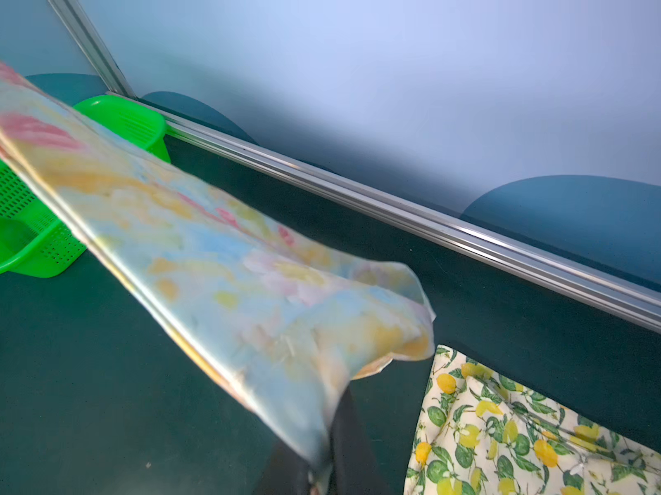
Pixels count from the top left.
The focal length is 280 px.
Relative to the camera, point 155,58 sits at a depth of 48.1 cm.
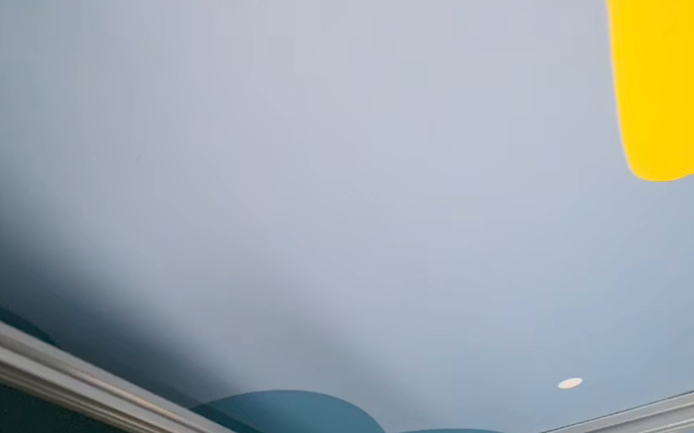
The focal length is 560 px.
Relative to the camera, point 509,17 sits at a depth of 31.4 cm.
